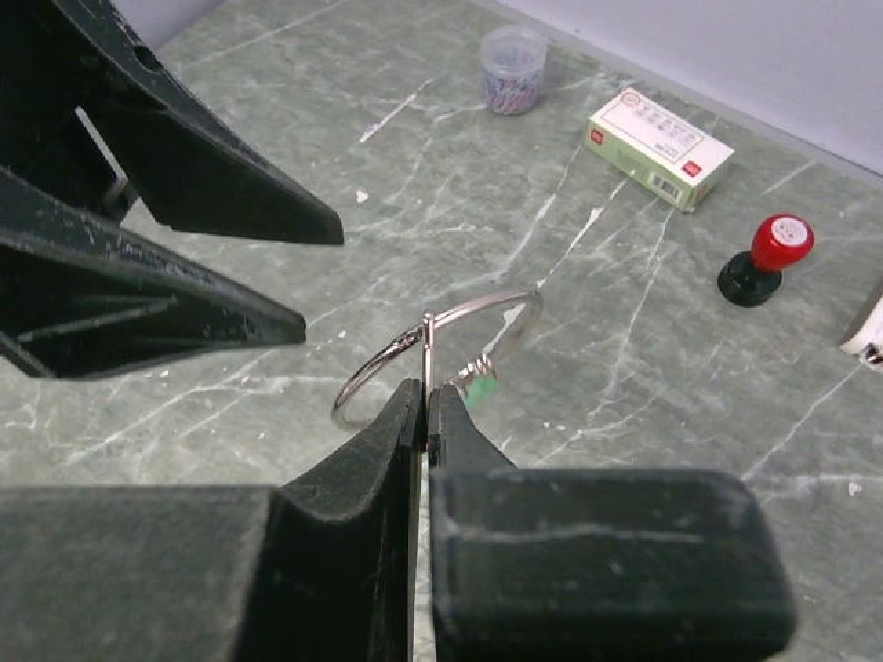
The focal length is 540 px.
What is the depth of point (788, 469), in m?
0.370
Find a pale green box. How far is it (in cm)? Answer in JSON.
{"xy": [639, 137], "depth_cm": 45.3}
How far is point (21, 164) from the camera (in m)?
0.158
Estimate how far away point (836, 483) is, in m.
0.364
